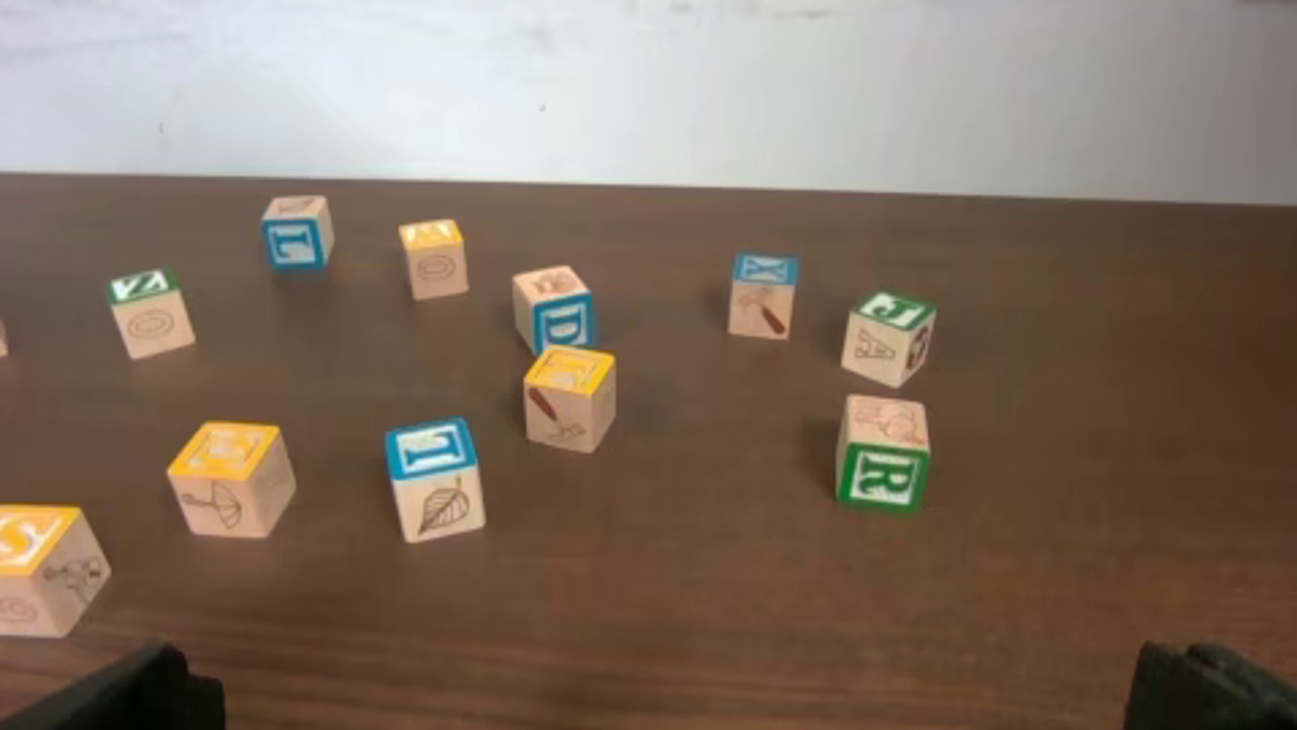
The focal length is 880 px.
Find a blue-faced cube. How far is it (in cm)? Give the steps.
Location: (294, 221)
Edge pixels: (261, 233), (332, 233)
Apparent size = 332 - 261 = 71 px
Actual size ≈ 3.8 cm
Depth = focal length * actual size / apparent size = 880 * 3.8 / 71 = 47.1 cm
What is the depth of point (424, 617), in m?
0.294
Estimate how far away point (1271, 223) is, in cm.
56.2
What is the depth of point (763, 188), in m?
0.602
